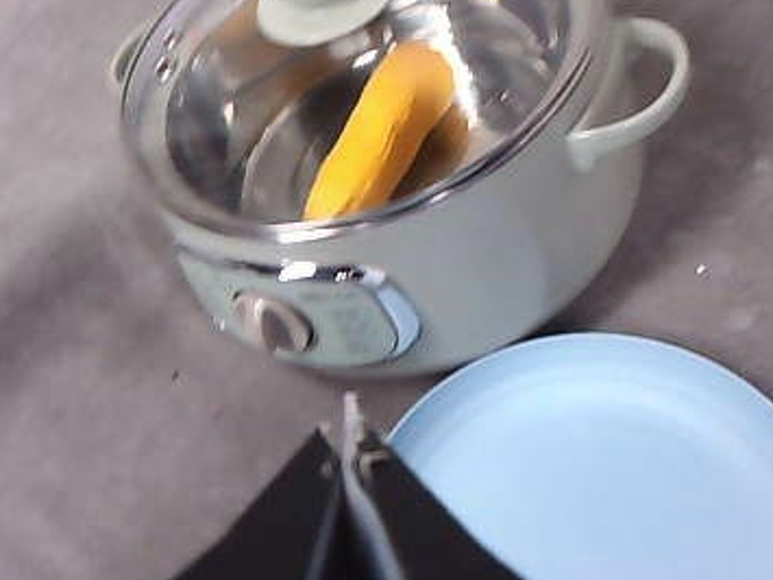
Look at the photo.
In the camera's picture, would you move the gripper up or down to point at the light-blue plate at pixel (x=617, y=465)?
[A] up
[B] down
=> [B]
The light-blue plate is how far from the camera?
[A] 177.9 centimetres
[B] 43.1 centimetres
[C] 87.6 centimetres
=> [B]
In the photo, does the light-blue plate appear to the left of the hand?
[A] No
[B] Yes
=> [A]
